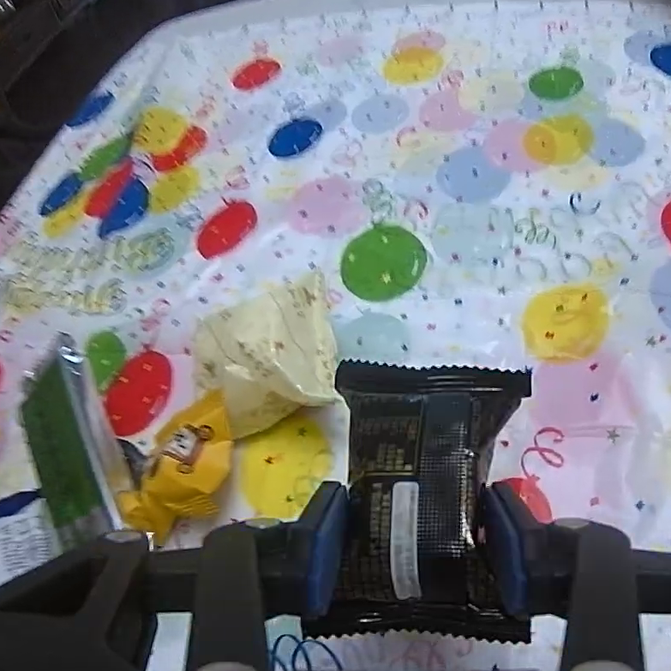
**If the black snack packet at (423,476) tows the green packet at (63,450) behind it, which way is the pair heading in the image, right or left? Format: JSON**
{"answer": "right"}

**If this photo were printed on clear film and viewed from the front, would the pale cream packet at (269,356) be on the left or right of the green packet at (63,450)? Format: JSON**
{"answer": "right"}

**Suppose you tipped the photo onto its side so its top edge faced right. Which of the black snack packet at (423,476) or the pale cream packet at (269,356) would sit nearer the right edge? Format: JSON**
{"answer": "the pale cream packet"}

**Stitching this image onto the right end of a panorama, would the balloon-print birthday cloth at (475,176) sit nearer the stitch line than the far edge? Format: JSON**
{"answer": "no"}

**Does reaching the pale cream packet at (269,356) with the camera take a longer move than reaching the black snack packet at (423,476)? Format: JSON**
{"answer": "yes"}

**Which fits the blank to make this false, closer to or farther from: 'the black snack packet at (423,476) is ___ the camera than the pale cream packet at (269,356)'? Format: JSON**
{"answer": "farther from"}

